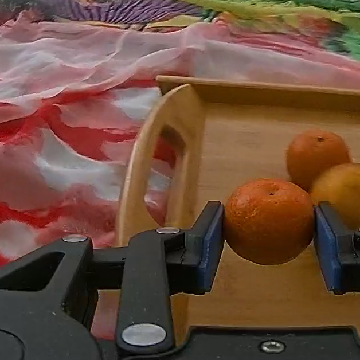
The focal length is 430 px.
From the camera, the mandarin at (268, 221) is more distant than the spot at pixel (0, 281) by 5.1 cm.
From the camera, the tray at (183, 104) is more distant than the spot at pixel (296, 227) by 17.0 cm.
From the camera, the spot at pixel (355, 95) is more distant than the spot at pixel (181, 270) by 21.9 cm.
From the camera, the spot at pixel (91, 117) is more distant than the spot at pixel (82, 290) by 23.7 cm.
The spot at pixel (244, 14) sits 51.0 cm from the camera.
The mandarin at (268, 221) lies at a distance from the tray at (183, 104) of about 18.4 cm.
The distance separating the spot at pixel (91, 117) and the spot at pixel (181, 270) is roughly 24.5 cm.
